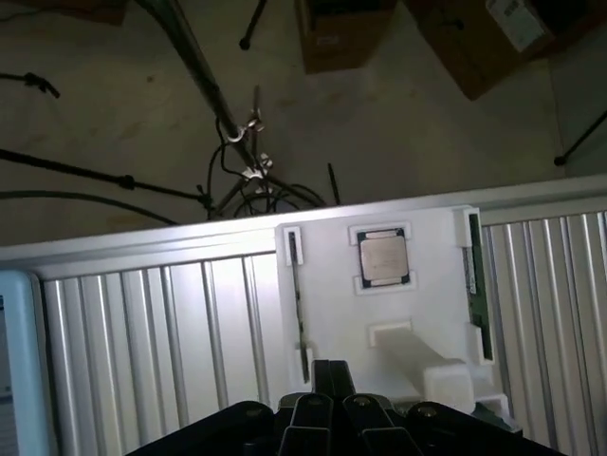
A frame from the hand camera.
the ribbed metal tabletop seen at <172, 332>-pixel <365, 95> closer to camera:
the ribbed metal tabletop seen at <172, 332>
pixel <137, 149>-the holder seen at <416, 238> closer to camera:
the holder seen at <416, 238>
pixel <388, 321>-pixel <114, 73> closer to camera:
pixel <388, 321>
the processor chip seen at <382, 257>-pixel <301, 67> closer to camera:
the processor chip seen at <382, 257>
pixel <554, 75>-pixel <521, 289> closer to camera:
pixel <521, 289>
